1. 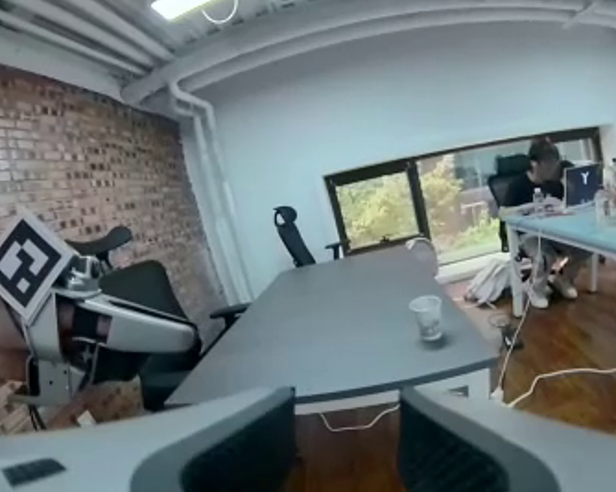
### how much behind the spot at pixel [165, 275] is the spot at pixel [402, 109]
1.01 m

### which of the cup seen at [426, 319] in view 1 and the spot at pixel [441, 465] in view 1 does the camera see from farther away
the cup seen at [426, 319] in view 1

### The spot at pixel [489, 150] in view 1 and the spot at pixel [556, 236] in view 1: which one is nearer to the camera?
the spot at pixel [556, 236] in view 1

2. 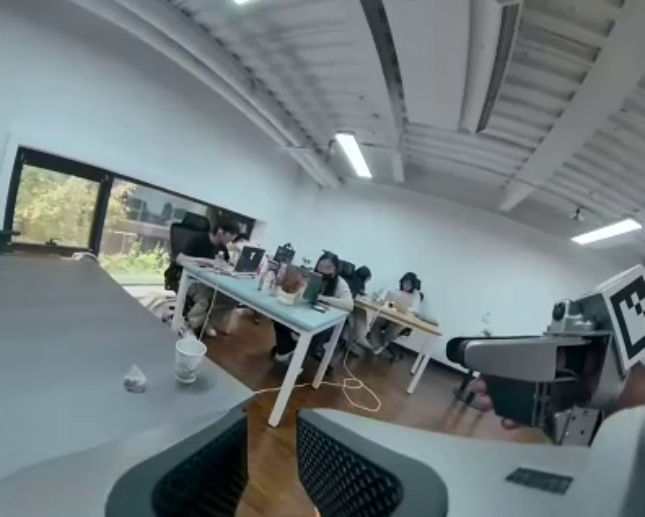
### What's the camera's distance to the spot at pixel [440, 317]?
3.91 m

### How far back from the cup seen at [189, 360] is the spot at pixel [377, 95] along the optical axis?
1.71 m

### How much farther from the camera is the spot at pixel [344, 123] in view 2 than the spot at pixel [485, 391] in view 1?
2.90 m

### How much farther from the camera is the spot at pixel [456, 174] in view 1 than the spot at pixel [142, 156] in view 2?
0.66 m

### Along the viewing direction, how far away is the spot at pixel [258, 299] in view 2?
1.45 m

